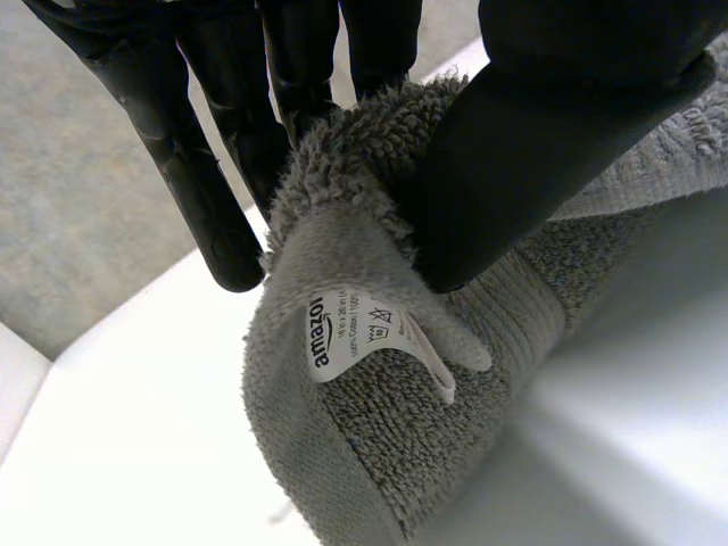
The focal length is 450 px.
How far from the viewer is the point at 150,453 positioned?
0.960 ft

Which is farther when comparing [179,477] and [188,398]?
[188,398]

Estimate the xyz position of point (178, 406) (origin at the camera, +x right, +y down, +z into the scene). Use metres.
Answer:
(-0.136, 0.094, 0.322)

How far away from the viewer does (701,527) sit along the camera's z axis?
0.347 feet

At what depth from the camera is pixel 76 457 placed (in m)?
0.350

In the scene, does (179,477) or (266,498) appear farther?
(179,477)

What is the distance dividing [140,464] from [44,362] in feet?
1.474

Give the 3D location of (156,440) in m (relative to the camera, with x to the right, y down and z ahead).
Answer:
(-0.142, 0.112, 0.301)

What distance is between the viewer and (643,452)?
125 mm

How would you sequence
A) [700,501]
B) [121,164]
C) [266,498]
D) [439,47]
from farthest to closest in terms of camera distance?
1. [439,47]
2. [121,164]
3. [266,498]
4. [700,501]

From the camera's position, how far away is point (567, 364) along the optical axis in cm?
15.1

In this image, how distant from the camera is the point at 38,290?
62.4 centimetres

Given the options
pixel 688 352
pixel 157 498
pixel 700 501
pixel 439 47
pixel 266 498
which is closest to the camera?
pixel 700 501

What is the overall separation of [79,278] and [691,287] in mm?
717

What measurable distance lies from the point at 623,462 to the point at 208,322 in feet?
1.207

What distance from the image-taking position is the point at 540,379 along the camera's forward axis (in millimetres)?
147

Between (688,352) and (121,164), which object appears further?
(121,164)

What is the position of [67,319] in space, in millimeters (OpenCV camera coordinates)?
(-436, 62, 649)

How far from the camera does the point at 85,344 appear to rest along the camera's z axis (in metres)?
0.612

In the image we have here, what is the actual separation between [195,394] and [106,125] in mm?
467

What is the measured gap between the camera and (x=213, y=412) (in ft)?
0.945

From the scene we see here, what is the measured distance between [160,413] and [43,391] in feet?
1.078

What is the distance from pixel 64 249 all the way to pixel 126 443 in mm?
423
